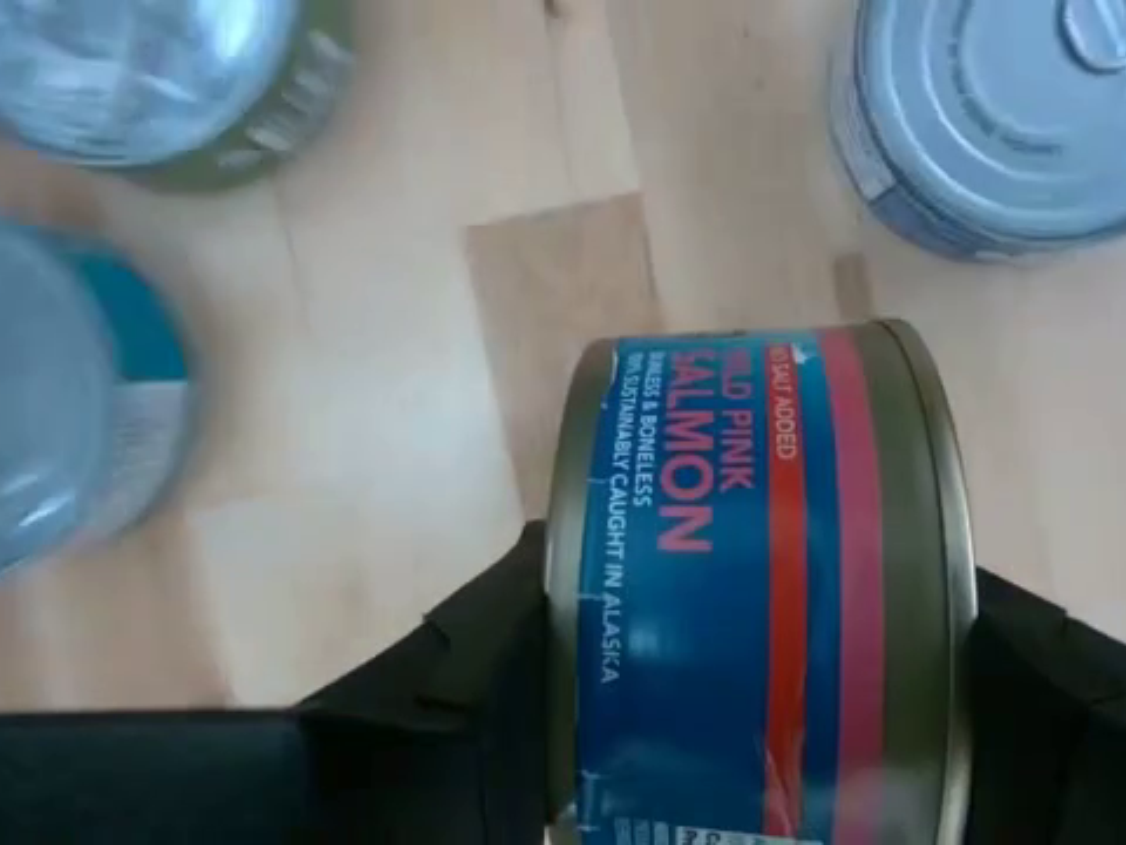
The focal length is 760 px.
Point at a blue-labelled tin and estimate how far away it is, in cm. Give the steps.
Pixel: (41, 395)
Opposite edges: (41, 231), (41, 557)
Apparent size = 557 − 231 = 326 px
Physical size ≈ 7.1 cm
Depth = focal length × physical size ÷ apparent size = 760 × 7.1 ÷ 326 = 16.6 cm
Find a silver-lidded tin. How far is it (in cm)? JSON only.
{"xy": [1038, 116], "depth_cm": 16.1}
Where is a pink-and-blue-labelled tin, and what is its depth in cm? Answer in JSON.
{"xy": [765, 599], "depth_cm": 7.5}
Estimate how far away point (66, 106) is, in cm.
15.9
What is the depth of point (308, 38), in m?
0.164
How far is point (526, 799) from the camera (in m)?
0.074
